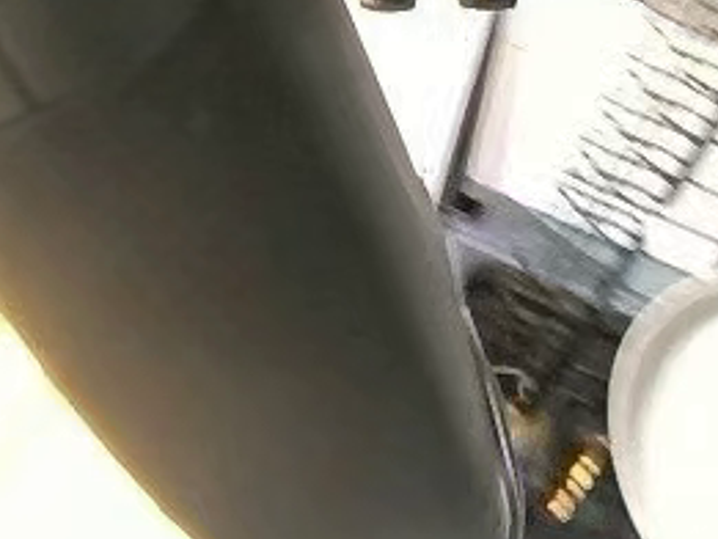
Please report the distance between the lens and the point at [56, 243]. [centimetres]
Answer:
6.2
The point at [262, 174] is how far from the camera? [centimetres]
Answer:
6.1
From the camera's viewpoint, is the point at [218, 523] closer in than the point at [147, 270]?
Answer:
no
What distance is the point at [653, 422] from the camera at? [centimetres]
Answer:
51.1
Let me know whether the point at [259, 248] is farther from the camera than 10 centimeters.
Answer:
no
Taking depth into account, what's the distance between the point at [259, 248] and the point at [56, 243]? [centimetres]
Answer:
1.4
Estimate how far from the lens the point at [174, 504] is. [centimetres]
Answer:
8.5
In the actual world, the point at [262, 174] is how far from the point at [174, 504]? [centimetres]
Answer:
4.0
